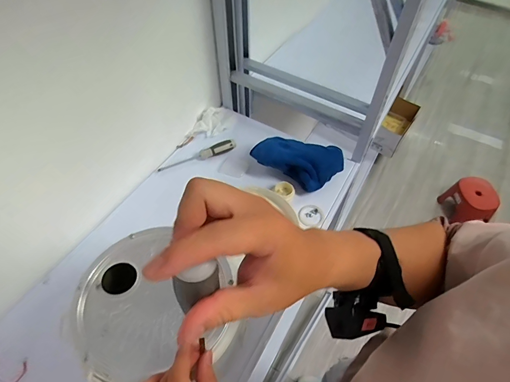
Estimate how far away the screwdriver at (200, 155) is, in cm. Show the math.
Opposite edges: (157, 171), (235, 142)
Actual size parallel to the image plane ~ 19.4 cm
Apparent size = sqrt((235 - 157)**2 + (171 - 142)**2) = 83 px
Focal length ~ 330 px
Distance from the camera = focal length * actual size / apparent size = 330 * 19.4 / 83 = 77.1 cm
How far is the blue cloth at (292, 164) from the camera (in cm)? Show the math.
Opposite edges: (249, 154), (342, 169)
Actual size parallel to the image plane ~ 21.5 cm
Apparent size = sqrt((342 - 249)**2 + (169 - 154)**2) = 94 px
Distance from the camera = focal length * actual size / apparent size = 330 * 21.5 / 94 = 75.5 cm
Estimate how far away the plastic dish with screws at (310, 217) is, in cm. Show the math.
Opposite edges: (298, 216), (323, 216)
Actual size parallel to the image plane ~ 5.4 cm
Apparent size = 323 - 298 = 25 px
Distance from the camera = focal length * actual size / apparent size = 330 * 5.4 / 25 = 71.3 cm
